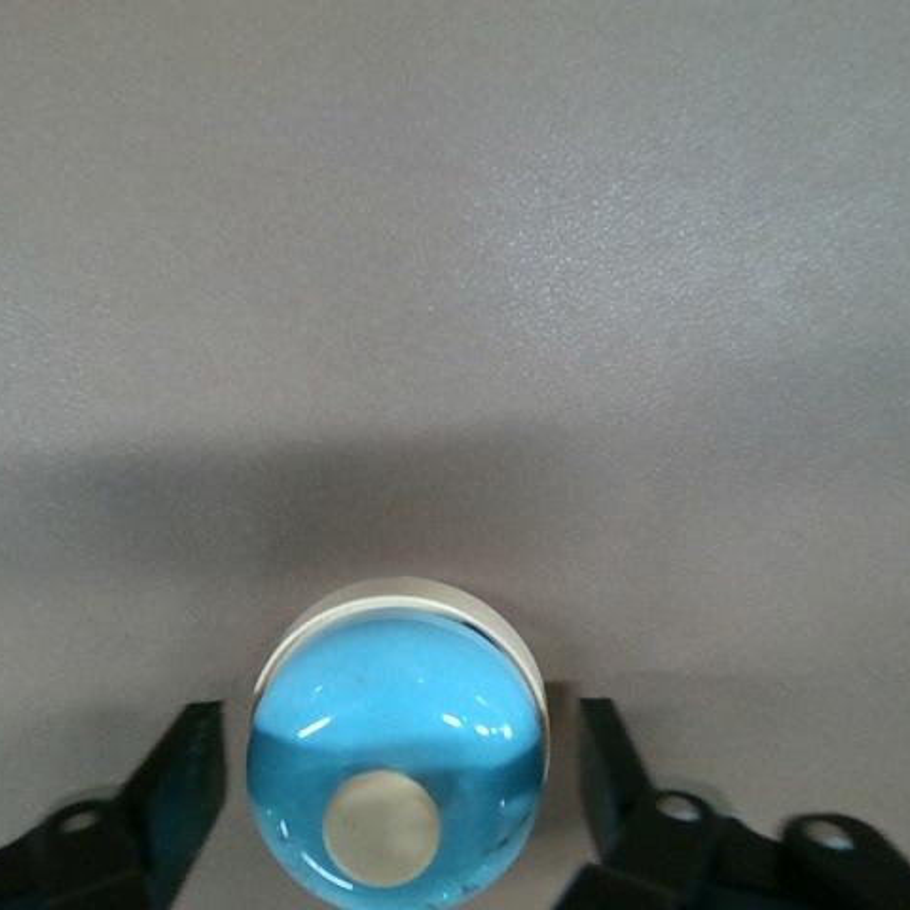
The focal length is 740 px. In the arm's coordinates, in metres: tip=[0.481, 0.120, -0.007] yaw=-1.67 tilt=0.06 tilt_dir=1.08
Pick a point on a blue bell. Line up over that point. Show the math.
Blue bell: at (399, 749)
Where the gripper would land: (400, 725)
Offset right in the picture ≈ 0.004 m
Offset up in the picture ≈ 0.016 m, after correcting for the viewing angle (in raw pixels, the point is below the landing spot)
Picture right, in the arm's axes = (cos(yaw), sin(yaw)) = (cos(-1.67), sin(-1.67)) = (-0.099, -0.995)
Picture up, in the arm's axes = (-sin(yaw), cos(yaw)) = (0.995, -0.099)
Move = offset right * picture right + offset up * picture up = 0.004 * (-0.099, -0.995) + 0.016 * (0.995, -0.099) = (0.016, -0.006) m
Goal = tip + move = (0.481, 0.120) + (0.016, -0.006) = (0.497, 0.114) m
Distance to move = sqrt(0.016^2 + (-0.006)^2) = 0.017 m
Lined up before moving (within 0.02 m)? 0.017 < 0.02, so yes
